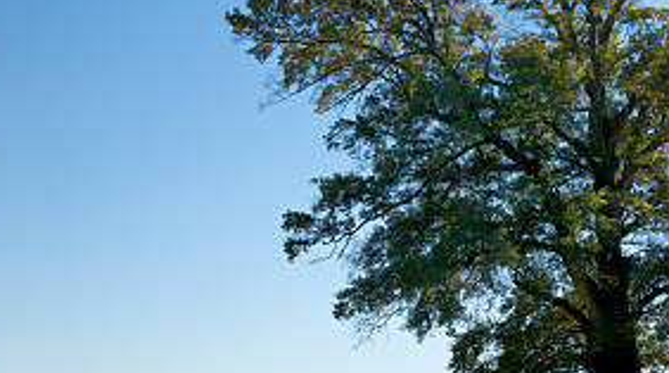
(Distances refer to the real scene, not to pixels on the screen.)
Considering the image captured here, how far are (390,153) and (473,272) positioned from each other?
450 centimetres

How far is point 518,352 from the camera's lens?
37562 millimetres

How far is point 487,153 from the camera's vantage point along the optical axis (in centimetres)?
3643

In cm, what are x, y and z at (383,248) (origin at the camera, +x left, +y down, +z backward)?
(-151, 193, -3515)

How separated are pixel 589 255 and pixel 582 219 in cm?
169

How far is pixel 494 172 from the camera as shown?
1396 inches

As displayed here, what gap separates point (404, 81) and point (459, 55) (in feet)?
6.68

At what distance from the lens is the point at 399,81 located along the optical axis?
127ft

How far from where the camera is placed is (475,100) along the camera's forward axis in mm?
34587

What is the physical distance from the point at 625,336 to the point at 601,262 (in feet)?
8.64

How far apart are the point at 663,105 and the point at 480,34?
1564 cm

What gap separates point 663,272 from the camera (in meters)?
34.8

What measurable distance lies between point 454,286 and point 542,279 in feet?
9.81

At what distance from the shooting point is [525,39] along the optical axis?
3824 centimetres

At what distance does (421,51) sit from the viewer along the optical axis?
38.8 metres

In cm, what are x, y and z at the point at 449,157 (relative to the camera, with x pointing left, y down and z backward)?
(-359, -89, -3520)

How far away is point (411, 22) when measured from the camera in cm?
3867

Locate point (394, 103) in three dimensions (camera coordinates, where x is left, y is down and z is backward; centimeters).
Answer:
(-199, -274, -3710)
